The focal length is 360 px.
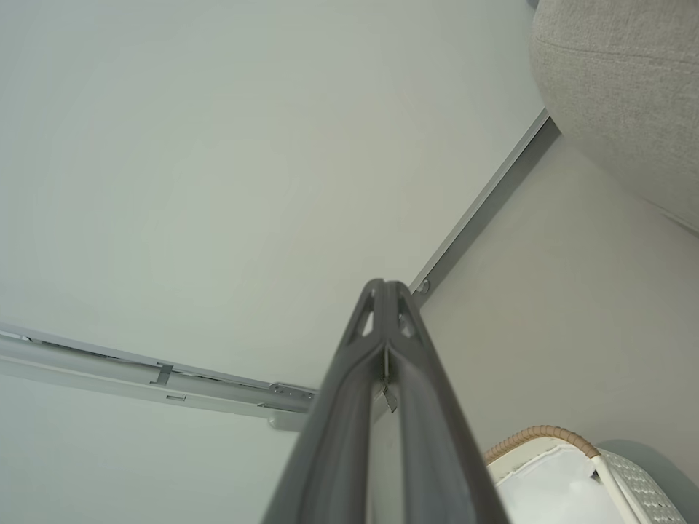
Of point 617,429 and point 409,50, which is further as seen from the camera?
point 409,50

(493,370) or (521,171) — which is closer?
(493,370)

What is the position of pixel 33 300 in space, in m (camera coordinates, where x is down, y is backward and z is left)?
(0.073, -0.693, 0.595)

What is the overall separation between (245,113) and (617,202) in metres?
0.585

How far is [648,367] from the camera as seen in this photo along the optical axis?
40.7cm

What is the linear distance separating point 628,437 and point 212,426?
0.707 metres

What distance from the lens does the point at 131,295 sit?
28.39 inches

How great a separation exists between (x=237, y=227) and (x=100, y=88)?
0.922ft

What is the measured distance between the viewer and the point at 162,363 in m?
0.835

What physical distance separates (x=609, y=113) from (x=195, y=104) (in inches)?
20.96

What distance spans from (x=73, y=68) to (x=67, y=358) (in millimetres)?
548

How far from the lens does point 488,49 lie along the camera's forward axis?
1.777 feet

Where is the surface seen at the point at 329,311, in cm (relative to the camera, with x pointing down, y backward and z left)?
(11.3, -81.2, 4.4)

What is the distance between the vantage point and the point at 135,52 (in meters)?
0.498

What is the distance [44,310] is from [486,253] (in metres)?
0.880

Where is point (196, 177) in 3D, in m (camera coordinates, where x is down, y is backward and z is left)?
(-0.140, -0.608, 0.252)

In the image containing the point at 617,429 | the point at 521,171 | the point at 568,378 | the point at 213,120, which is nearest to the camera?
the point at 617,429

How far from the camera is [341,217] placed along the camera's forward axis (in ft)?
2.233

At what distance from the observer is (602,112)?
0.809ft

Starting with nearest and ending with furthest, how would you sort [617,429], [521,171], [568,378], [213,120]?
[617,429] < [568,378] < [213,120] < [521,171]

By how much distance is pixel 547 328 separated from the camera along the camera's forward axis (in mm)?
548

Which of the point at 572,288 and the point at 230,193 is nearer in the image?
the point at 572,288

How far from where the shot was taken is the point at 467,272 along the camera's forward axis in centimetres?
76.3
